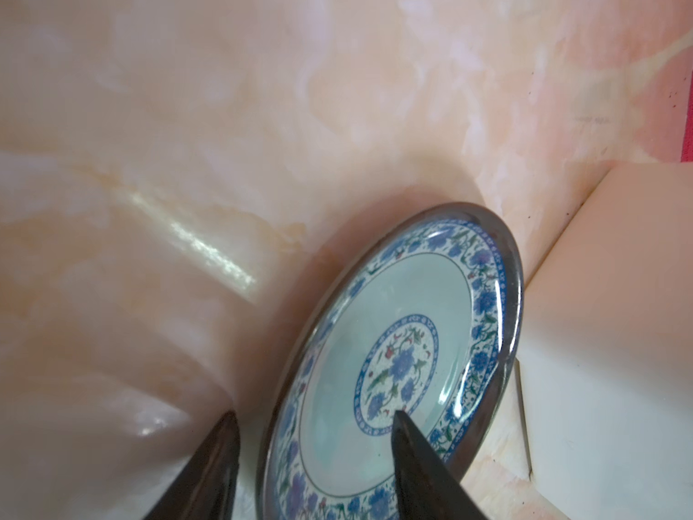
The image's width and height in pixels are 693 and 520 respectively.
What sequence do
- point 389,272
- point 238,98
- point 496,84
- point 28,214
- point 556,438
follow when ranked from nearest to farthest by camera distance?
point 28,214
point 238,98
point 389,272
point 496,84
point 556,438

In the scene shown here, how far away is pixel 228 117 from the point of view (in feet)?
0.242

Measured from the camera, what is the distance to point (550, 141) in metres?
0.192

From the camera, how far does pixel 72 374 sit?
65 millimetres

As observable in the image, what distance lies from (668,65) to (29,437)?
18.94 inches

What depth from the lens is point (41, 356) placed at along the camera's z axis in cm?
6.1

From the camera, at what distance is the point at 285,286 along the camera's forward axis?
0.316 feet

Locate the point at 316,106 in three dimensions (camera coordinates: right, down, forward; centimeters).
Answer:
(-0.9, -4.3, 8.9)

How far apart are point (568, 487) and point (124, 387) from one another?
351 millimetres

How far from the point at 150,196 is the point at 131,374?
42 mm

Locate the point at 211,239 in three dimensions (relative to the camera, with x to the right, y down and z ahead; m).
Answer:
(-0.036, -0.005, 0.078)

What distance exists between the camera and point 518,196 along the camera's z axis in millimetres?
183

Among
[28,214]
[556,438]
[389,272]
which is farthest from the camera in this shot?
[556,438]

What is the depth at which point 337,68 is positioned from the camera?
0.297 feet

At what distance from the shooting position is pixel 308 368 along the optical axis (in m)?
0.101

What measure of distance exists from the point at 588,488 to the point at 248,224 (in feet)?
1.048

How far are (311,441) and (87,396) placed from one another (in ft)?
0.245

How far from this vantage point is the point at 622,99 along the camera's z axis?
0.251 meters

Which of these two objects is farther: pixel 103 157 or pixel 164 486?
pixel 164 486

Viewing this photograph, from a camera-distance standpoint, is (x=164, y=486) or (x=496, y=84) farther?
(x=496, y=84)

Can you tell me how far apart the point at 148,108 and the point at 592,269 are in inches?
9.53

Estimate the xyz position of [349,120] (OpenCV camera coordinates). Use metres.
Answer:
(0.000, -0.042, 0.097)
